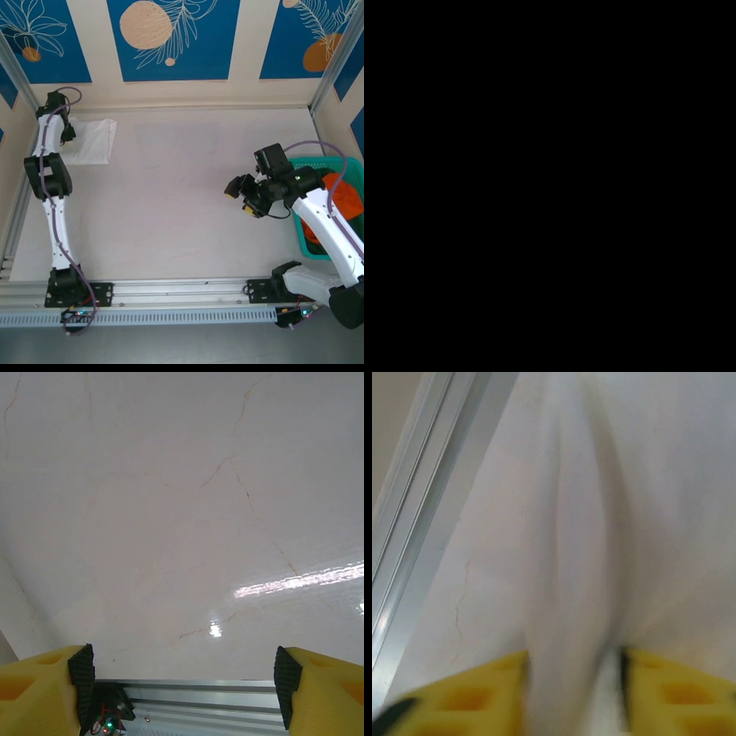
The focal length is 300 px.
1. Work out how far left or right the white t-shirt seen at (671, 524) is from the claw.
My estimate is 0.032 m right.
2. Tell me how far into the scene the white t-shirt seen at (671, 524) sits, measured from the camera.
It's roughly 0.102 m from the lens.
3. Vertical misalignment, gripper frame, to the white t-shirt seen at (671, 524): how much and which way?
That's 0.037 m up, gripper frame.
